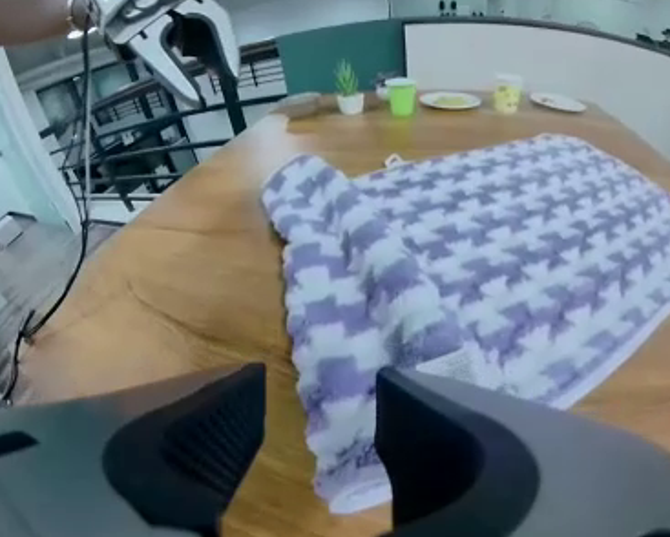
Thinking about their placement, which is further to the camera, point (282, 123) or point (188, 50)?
point (282, 123)

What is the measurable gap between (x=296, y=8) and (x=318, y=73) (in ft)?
16.958

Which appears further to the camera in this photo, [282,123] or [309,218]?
[282,123]

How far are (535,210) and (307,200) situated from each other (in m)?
0.264

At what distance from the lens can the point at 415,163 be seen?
36.4 centimetres

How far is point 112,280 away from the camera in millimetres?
280

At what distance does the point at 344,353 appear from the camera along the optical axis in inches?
7.34

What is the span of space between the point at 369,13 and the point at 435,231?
5.717 meters

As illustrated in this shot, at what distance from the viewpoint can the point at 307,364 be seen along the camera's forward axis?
0.603 ft

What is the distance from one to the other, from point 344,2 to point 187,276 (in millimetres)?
5848

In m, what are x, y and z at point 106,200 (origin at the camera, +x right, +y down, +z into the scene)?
(-2.599, -0.712, 2.498)

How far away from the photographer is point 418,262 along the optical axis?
232 millimetres

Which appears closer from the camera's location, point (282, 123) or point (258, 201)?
point (258, 201)

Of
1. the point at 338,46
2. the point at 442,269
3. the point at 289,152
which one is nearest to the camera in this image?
the point at 442,269

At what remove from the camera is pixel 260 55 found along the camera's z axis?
33.89 inches

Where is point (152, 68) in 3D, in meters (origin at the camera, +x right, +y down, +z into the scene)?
(-0.168, -0.179, 0.182)

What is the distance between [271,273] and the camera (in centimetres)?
26.0

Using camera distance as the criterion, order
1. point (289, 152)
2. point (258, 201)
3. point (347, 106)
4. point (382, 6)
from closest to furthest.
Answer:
point (258, 201)
point (289, 152)
point (347, 106)
point (382, 6)

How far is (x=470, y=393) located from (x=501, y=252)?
0.649 feet

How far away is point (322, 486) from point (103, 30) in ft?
1.292

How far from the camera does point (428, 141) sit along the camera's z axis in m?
0.426

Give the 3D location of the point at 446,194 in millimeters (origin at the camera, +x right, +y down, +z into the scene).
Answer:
(131, -84, 301)

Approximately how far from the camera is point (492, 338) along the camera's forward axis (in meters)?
0.177
